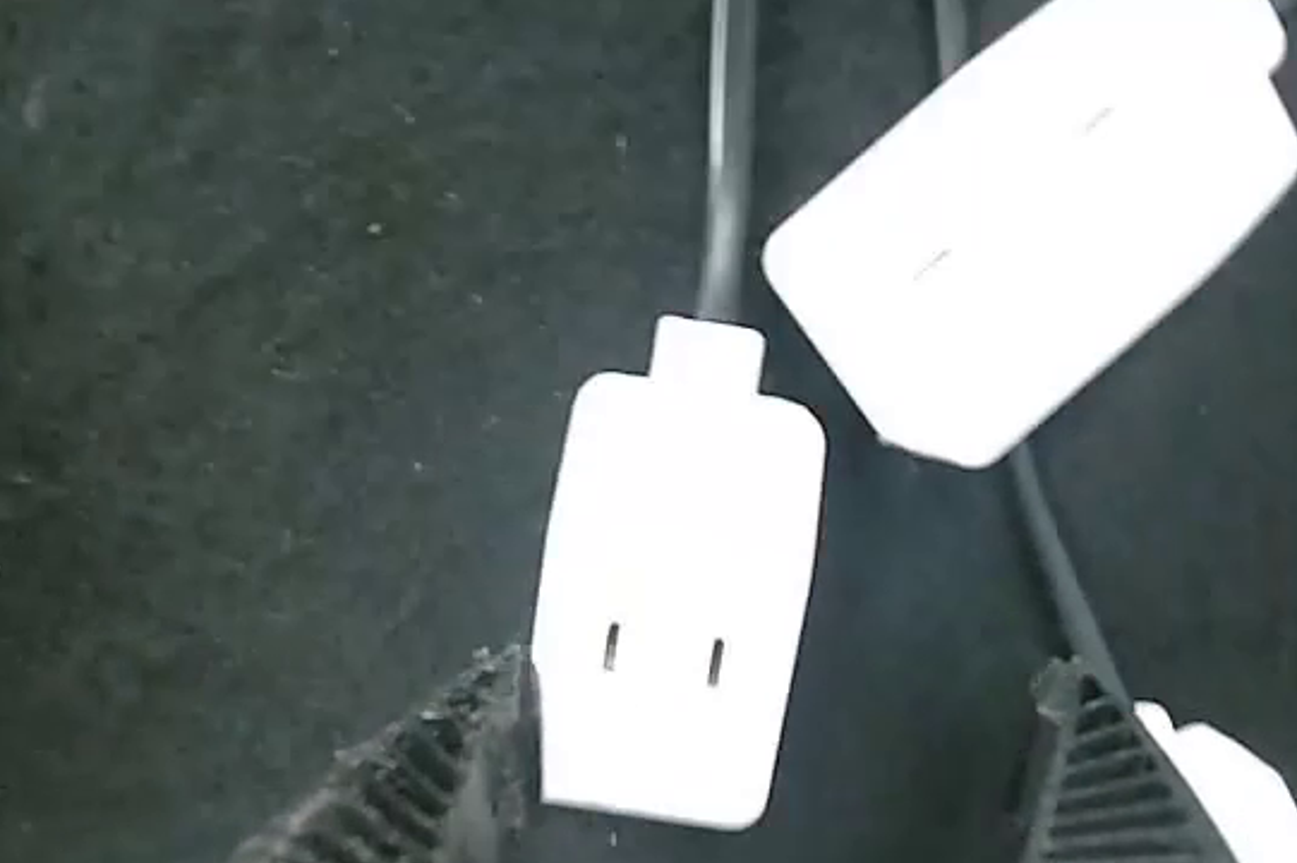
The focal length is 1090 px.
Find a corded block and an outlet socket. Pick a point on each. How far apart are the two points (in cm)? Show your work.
Corded block: at (1044, 212), depth ≈ 10.8 cm
Outlet socket: at (672, 612), depth ≈ 12.1 cm
Difference in the image plane ≈ 5.4 cm
Depth difference = 12.1 − 10.8 = 1.3 cm
Total distance = √(difference in the image plane² + depth difference²) = √(5.4² + 1.3²) = 5.6 cm
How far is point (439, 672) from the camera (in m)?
0.143
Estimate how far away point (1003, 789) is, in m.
0.150
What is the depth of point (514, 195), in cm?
12.7
